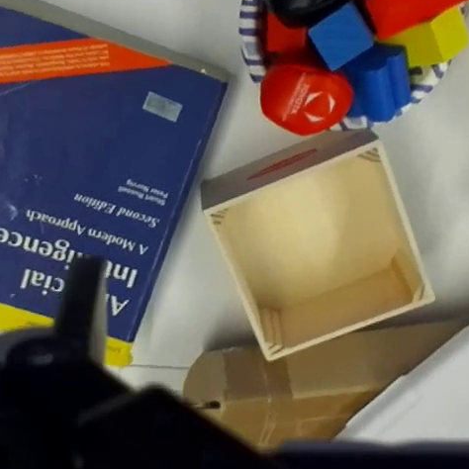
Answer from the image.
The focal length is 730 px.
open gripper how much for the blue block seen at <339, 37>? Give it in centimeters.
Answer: 3.3 cm
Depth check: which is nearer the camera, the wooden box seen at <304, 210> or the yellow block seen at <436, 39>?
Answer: the yellow block
